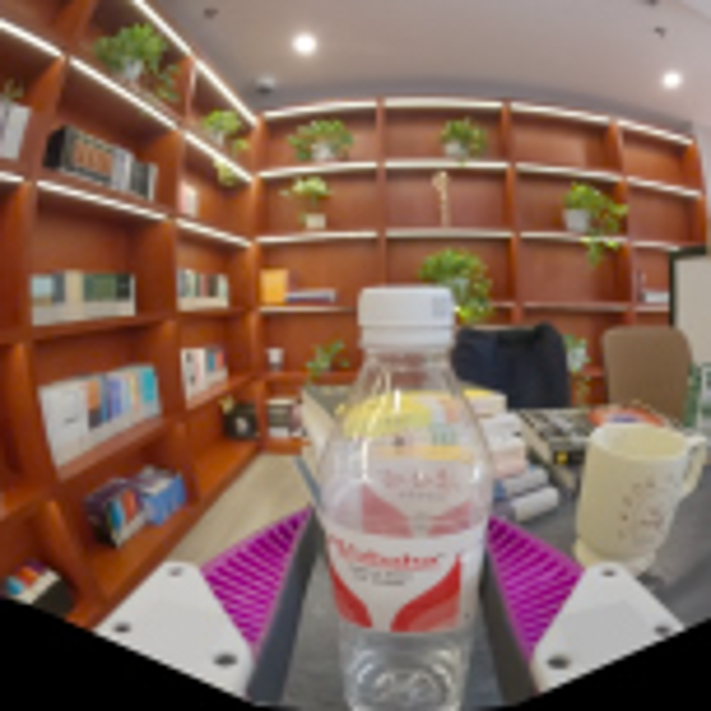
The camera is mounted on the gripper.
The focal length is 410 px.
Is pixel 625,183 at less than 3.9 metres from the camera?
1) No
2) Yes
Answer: 2)
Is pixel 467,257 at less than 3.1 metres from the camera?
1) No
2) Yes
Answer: 2)
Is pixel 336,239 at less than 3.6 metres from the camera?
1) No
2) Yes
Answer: 2)
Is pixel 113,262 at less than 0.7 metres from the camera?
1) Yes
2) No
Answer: 2)
